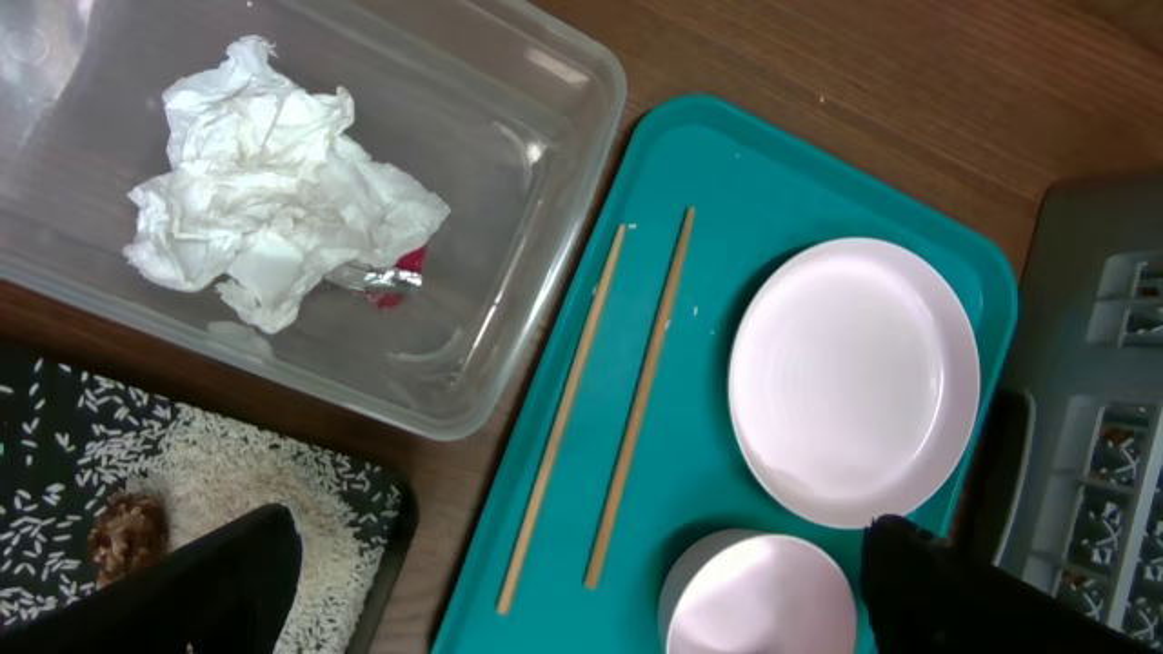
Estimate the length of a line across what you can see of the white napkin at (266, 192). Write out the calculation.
Actual size ≈ 11.5 cm
Opposite edges: (163, 284), (353, 116)
Apparent size = √((353 − 163)² + (284 − 116)²) = 254 px
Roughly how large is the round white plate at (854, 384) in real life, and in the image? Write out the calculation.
Actual size ≈ 18.7 cm
Opposite edges: (854, 238), (854, 527)
Apparent size = 527 − 238 = 289 px
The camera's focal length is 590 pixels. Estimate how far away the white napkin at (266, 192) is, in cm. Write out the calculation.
Distance from the camera = focal length × actual size ÷ apparent size = 590 × 11.5 ÷ 254 = 26.7 cm
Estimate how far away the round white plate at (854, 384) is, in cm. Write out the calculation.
Distance from the camera = focal length × actual size ÷ apparent size = 590 × 18.7 ÷ 289 = 38.2 cm
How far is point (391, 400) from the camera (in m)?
0.33
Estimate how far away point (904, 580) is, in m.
0.08
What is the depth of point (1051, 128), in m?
0.44
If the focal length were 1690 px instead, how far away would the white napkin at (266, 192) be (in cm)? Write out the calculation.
Distance from the camera = focal length × actual size ÷ apparent size = 1690 × 11.5 ÷ 254 = 76.5 cm
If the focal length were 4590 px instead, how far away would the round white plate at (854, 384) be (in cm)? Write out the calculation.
Distance from the camera = focal length × actual size ÷ apparent size = 4590 × 18.7 ÷ 289 = 297.0 cm
